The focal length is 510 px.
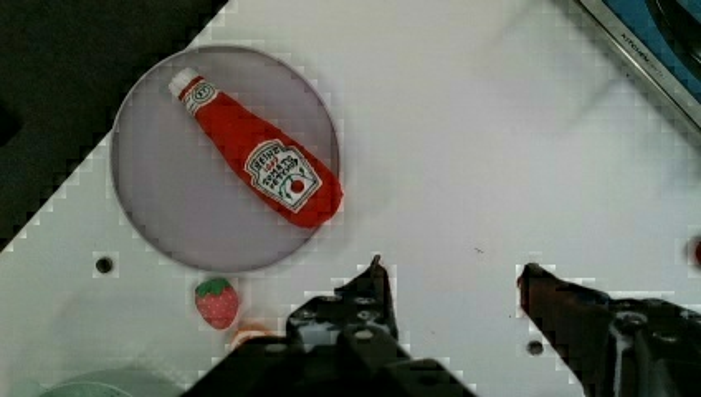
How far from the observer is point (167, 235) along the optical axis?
588 mm

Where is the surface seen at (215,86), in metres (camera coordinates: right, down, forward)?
(-0.164, -0.122, 0.588)

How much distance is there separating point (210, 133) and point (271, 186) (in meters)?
0.09

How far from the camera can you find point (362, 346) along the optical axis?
0.10m

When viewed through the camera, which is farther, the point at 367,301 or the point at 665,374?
the point at 367,301

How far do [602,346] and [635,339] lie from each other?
11 mm

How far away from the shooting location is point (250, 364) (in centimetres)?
9.5

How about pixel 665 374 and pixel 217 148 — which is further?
pixel 217 148

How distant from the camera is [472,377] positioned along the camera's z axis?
605 millimetres

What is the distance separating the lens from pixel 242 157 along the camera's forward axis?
556 mm

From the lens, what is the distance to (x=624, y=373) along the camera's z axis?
116 mm

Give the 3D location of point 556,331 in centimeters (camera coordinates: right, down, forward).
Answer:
(5.7, 4.0, 14.9)

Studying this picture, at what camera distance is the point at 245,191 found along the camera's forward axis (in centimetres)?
59.3

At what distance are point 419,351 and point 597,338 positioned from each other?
19.78 inches

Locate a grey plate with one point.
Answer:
[149, 199]

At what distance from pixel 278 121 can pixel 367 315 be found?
49.3cm

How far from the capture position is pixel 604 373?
0.12 m
